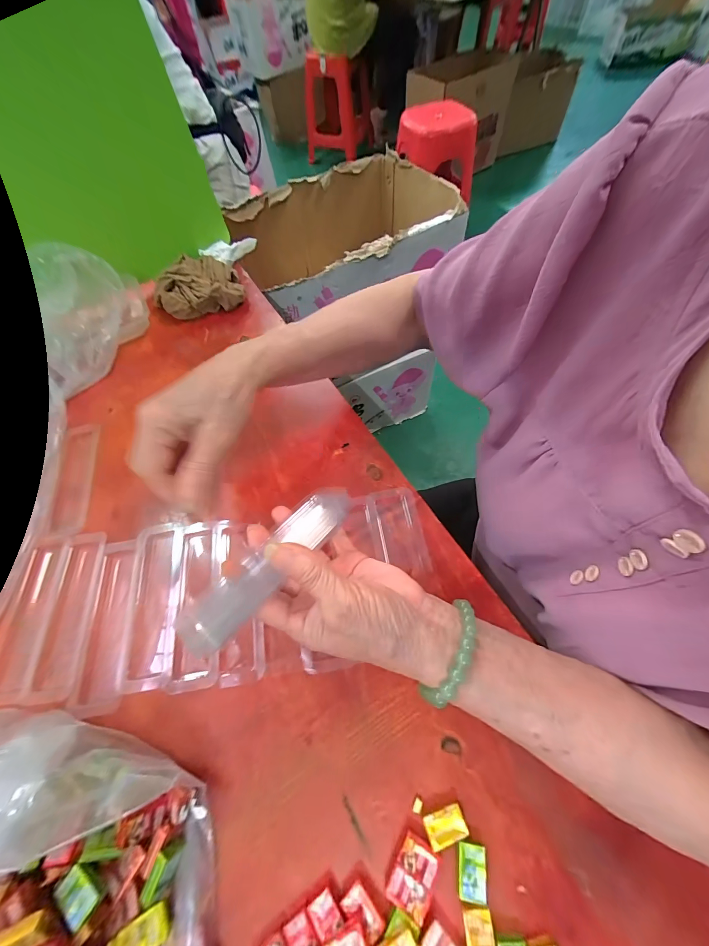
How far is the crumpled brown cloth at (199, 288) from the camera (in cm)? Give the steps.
Endpoints: (154, 289), (245, 289)
True span ≈ 13.3 cm
Span in the image = 245 - 154 = 91 px
Focal length ≈ 310 px
Distance = focal length × true span / span in the image = 310 × 13.3 / 91 = 45.3 cm
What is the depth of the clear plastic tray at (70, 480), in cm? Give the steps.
Endpoints: (86, 425), (64, 535)
True span ≈ 12.5 cm
Span in the image = √((86 - 64)² + (535 - 425)²) = 112 px
Distance = focal length × true span / span in the image = 310 × 12.5 / 112 = 34.6 cm
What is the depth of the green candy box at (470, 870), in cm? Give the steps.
Endpoints: (472, 842), (473, 905)
True span ≈ 4.0 cm
Span in the image = √((473 - 472)² + (905 - 842)²) = 63 px
Distance = focal length × true span / span in the image = 310 × 4.0 / 63 = 19.7 cm
